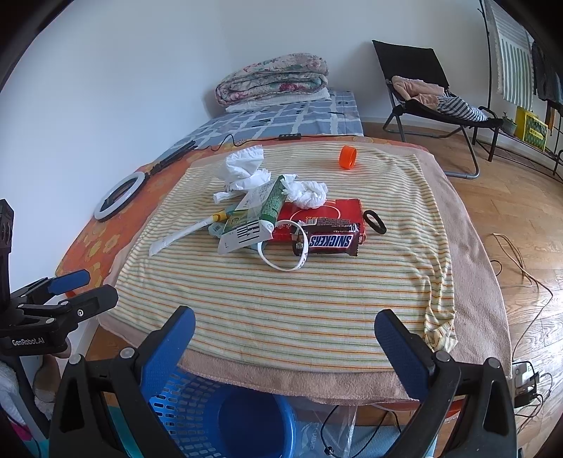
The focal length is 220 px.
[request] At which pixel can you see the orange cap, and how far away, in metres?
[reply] (348,158), 0.383 meters
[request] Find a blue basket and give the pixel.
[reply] (225,415)
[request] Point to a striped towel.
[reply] (281,302)
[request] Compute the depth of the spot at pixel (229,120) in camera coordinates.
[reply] 1.104 meters.
